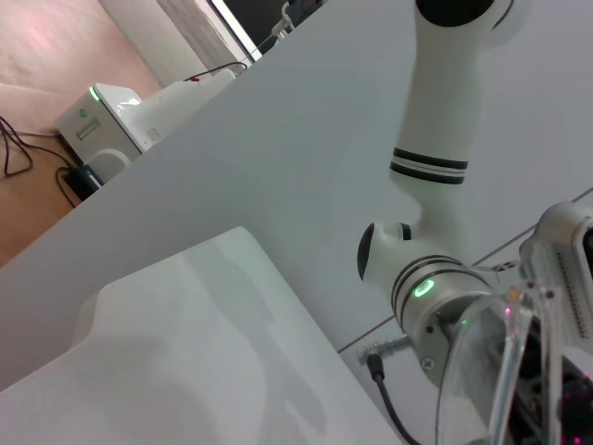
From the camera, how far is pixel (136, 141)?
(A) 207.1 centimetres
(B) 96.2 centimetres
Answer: (A) 207.1 centimetres
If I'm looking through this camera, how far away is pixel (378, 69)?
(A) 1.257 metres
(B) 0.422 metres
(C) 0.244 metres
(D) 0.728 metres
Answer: (D) 0.728 metres
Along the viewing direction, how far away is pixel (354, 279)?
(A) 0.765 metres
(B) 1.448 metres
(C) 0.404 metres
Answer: (A) 0.765 metres
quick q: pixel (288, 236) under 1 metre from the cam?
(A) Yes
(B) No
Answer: (A) Yes
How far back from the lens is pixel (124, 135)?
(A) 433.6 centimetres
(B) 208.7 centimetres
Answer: (B) 208.7 centimetres
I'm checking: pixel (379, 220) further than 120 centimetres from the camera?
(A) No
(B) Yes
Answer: (A) No
